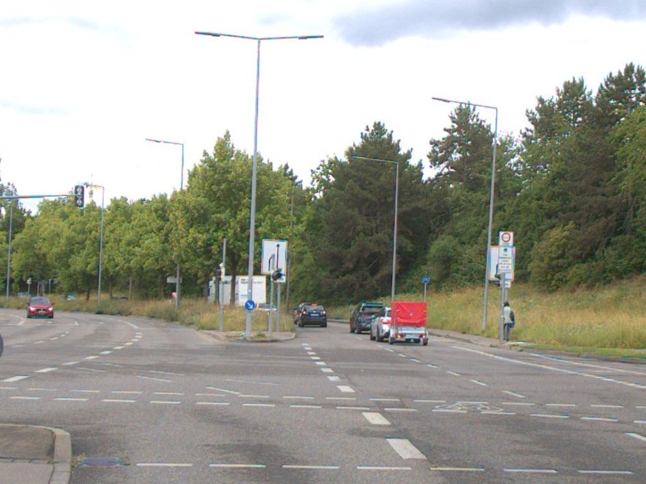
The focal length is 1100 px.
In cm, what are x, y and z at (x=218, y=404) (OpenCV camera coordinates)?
(-152, 228, 1601)

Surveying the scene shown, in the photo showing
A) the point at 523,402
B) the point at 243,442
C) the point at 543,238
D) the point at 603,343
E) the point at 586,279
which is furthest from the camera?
the point at 543,238

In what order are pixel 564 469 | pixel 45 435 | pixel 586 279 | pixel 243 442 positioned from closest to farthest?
pixel 564 469, pixel 45 435, pixel 243 442, pixel 586 279

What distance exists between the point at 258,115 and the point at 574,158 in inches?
1396

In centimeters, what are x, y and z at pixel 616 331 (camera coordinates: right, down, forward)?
(1086, 317, 4076)

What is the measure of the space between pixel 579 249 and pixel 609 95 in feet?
31.4

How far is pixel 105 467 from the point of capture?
389 inches

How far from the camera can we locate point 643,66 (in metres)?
71.8

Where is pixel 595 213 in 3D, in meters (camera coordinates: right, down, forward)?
(17.82, -1.81, 72.49)

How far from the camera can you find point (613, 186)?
70257mm

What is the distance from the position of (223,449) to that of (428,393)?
27.2ft

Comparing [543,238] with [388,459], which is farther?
[543,238]

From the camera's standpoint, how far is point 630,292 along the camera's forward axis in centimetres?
6147

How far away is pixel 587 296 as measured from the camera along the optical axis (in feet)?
214

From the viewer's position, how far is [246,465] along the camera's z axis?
10.0 metres

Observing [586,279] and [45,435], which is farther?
[586,279]

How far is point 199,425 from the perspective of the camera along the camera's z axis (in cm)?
1306

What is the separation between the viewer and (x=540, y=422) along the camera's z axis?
1420 cm

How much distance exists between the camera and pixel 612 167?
72.3 m

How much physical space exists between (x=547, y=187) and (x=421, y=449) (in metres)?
68.6

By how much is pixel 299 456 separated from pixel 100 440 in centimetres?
222

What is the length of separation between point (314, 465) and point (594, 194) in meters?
64.6
